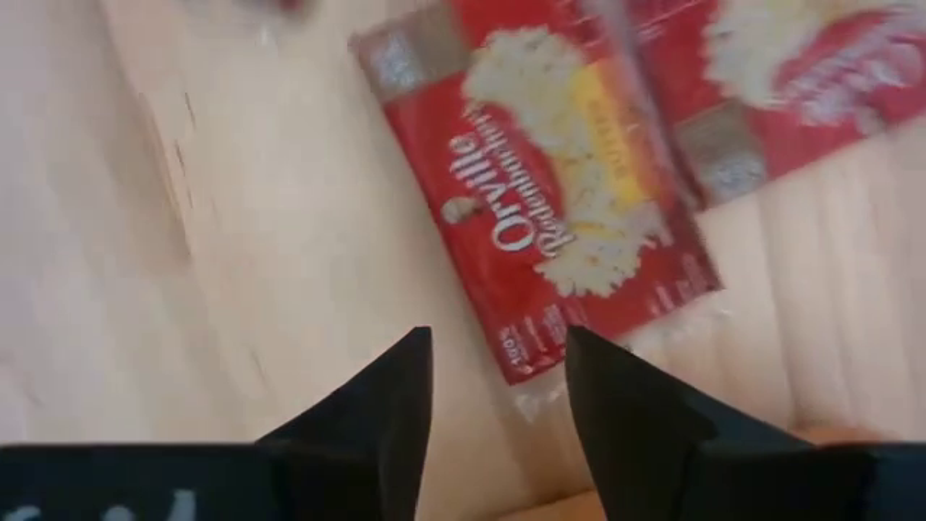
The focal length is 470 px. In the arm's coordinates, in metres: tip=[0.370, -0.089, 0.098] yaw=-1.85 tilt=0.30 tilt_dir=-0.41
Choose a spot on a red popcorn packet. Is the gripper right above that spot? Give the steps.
Red popcorn packet: at (502, 77)
Going straight down, the gripper lands at: (474, 292)
Gap right in the image ≈ 0.012 m
Gap up in the image ≈ 0.092 m
Image right, in the arm's axes = (cos(yaw), sin(yaw)) = (cos(-1.85), sin(-1.85)) = (-0.276, -0.961)
Image up, in the arm's axes = (-sin(yaw), cos(yaw)) = (0.961, -0.276)
Move = gap right * image right + gap up * image up = 0.012 * (-0.276, -0.961) + 0.092 * (0.961, -0.276) = (0.085, -0.037) m
New position = tip + move = (0.370, -0.089) + (0.085, -0.037) = (0.455, -0.126) m
Length of the move = sqrt(0.085^2 + (-0.037)^2) = 0.093 m
Lined up (within 0.02 m)? 0.093 >= 0.02, so no
